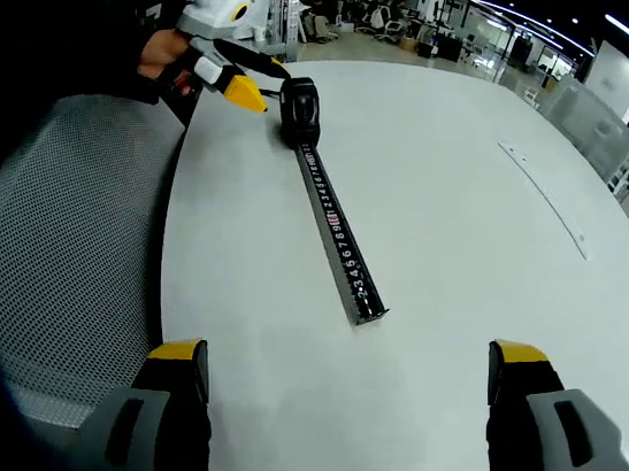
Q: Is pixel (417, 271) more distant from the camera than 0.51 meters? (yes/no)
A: No.
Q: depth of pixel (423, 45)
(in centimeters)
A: Roughly 314.9 centimeters.
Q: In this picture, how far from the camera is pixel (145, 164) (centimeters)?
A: Roughly 27.1 centimeters.
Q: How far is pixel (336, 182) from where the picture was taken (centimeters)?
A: Roughly 28.3 centimeters.
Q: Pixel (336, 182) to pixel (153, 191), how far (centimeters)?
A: Roughly 24.7 centimeters.
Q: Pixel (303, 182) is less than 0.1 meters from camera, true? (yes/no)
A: No.
